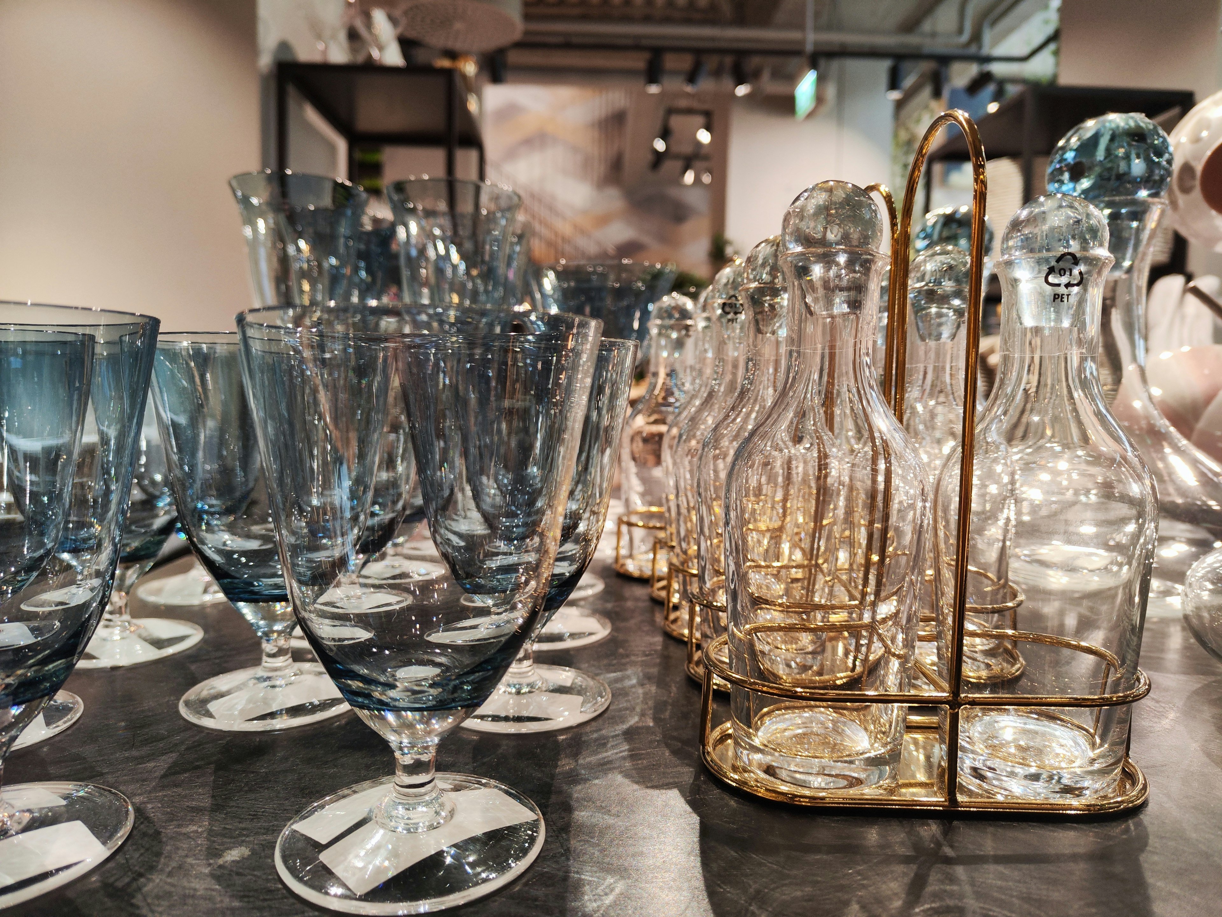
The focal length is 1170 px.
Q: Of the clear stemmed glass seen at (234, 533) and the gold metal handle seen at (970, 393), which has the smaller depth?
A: gold metal handle
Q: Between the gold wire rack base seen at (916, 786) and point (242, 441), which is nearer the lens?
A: gold wire rack base seen at (916, 786)
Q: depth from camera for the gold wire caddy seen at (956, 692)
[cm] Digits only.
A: 35.5
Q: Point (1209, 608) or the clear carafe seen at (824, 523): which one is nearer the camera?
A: clear carafe seen at (824, 523)
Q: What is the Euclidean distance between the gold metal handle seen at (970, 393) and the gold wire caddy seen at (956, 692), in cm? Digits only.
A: 9.1
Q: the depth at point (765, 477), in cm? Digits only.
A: 37.1
